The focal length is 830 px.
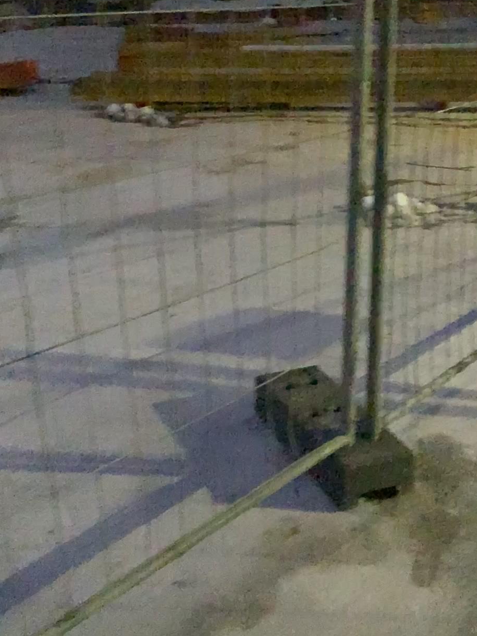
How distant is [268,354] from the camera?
10.7ft

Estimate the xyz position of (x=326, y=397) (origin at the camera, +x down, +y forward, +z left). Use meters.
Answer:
(0.26, 2.70, -0.29)

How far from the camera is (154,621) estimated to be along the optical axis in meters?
1.96

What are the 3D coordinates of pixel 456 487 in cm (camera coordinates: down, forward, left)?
(51, 245, -65)

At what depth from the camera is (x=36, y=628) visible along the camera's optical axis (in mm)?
1928

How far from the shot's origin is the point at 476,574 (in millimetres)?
2092

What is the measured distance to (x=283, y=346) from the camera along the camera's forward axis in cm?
331

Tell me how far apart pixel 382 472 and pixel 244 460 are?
0.43m

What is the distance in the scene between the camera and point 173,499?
93.9 inches

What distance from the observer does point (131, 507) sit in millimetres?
2353

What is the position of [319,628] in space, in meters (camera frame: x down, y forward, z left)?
(0.72, 1.93, -0.19)

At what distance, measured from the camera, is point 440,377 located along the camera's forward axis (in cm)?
314

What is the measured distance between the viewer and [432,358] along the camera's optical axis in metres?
3.31
